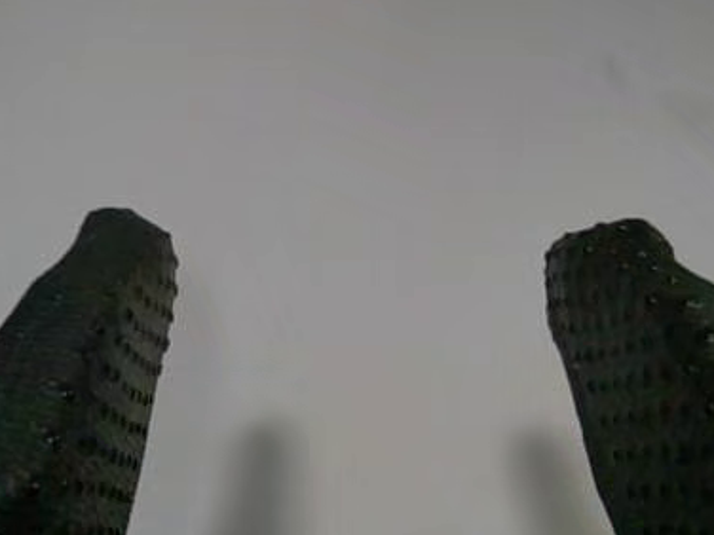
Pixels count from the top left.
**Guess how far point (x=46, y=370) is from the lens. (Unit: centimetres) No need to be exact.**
approximately 7 centimetres

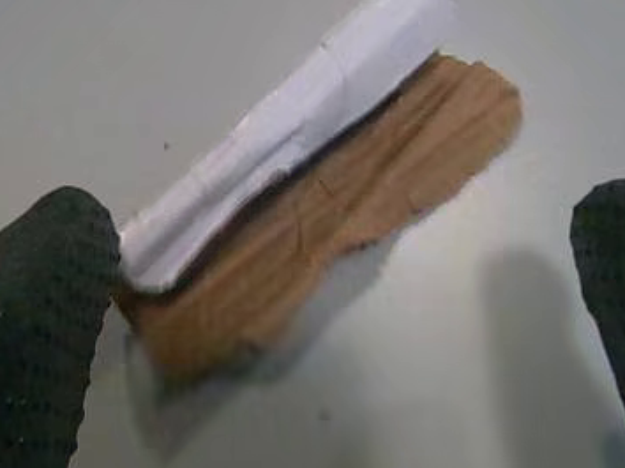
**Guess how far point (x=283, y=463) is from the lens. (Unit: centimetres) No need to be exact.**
approximately 13 centimetres

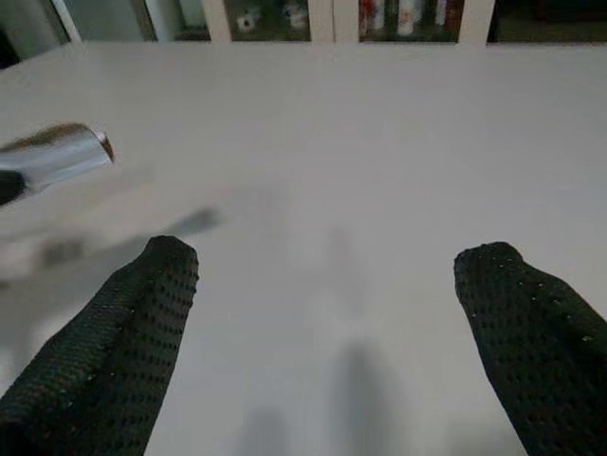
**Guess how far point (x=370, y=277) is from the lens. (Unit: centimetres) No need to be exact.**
approximately 22 centimetres

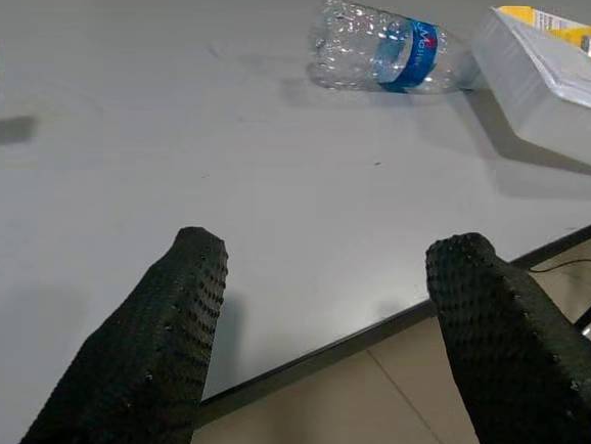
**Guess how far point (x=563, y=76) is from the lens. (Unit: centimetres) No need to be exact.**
approximately 26 centimetres

